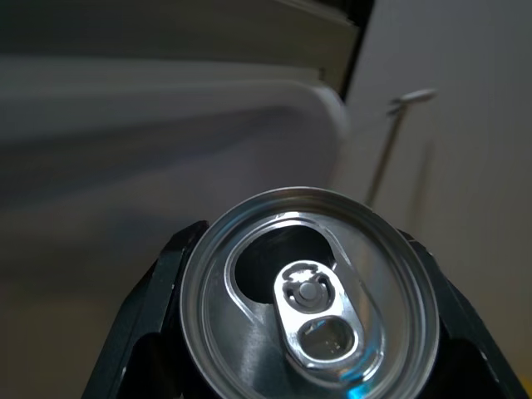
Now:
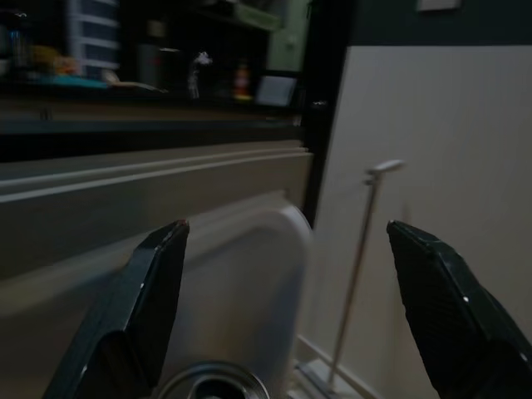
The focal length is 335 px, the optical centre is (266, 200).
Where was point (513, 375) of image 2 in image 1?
on the gripper
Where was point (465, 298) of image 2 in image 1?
on the gripper
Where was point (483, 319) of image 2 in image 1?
on the gripper
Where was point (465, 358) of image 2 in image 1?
on the gripper
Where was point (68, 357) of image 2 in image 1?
on the gripper
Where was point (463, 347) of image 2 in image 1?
on the gripper
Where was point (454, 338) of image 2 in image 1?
on the gripper
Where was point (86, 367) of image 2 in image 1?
on the gripper
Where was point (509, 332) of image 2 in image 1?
on the gripper
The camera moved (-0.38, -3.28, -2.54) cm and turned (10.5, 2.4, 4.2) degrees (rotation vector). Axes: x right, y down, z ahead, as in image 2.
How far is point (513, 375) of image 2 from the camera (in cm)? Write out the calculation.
Same point in image 1: it moves with the camera, so can't triangulate
Depth ≈ 6.4 cm
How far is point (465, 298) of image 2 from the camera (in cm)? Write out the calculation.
Same point in image 1: it moves with the camera, so can't triangulate
Depth ≈ 7.0 cm
